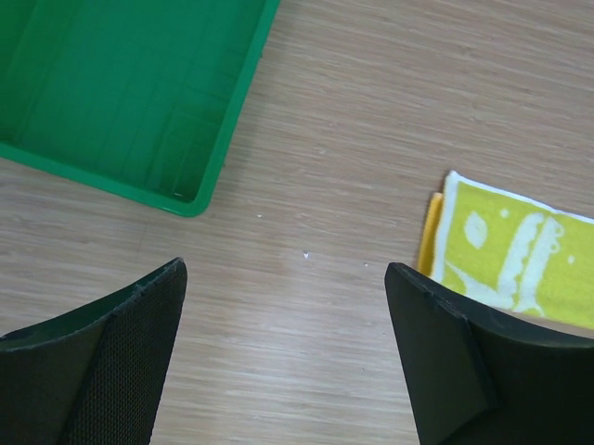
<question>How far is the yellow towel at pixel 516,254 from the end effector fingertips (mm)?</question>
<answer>365</answer>
